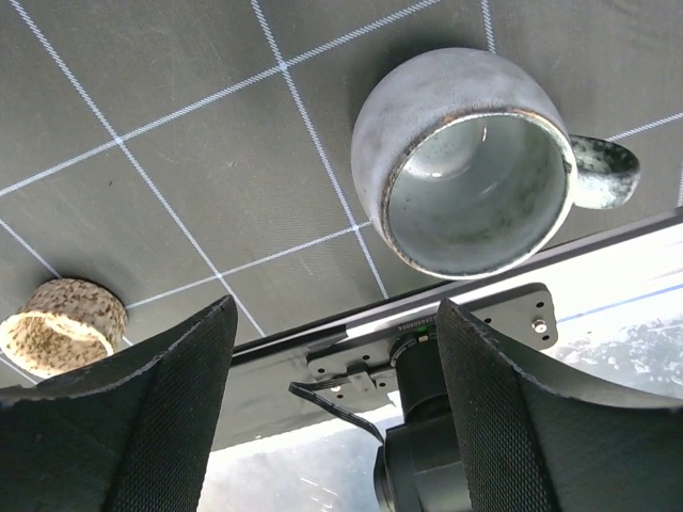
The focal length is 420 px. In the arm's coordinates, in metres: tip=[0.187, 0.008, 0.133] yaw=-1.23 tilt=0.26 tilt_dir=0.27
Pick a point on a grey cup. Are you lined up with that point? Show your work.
Grey cup: pixel (471, 170)
Spot straight below the gripper: (335, 165)
Error right in the image ≈ 0.082 m
Error up in the image ≈ 0.000 m
Image right, in the arm's axes = (cos(yaw), sin(yaw)) = (cos(-1.23), sin(-1.23)) = (0.334, -0.942)
Image up, in the arm's axes = (-sin(yaw), cos(yaw)) = (0.942, 0.334)
Move = error right · image right + error up · image up = 0.082 · (0.334, -0.942) + 0.000 · (0.942, 0.334) = (0.027, -0.077) m
Target = tip + move = (0.187, 0.008) + (0.027, -0.077) = (0.214, -0.069) m
Length of the move = √(0.027² + (-0.077)²) = 0.082 m
Lined up (within 0.02 m)? 0.082 ≥ 0.02, so no
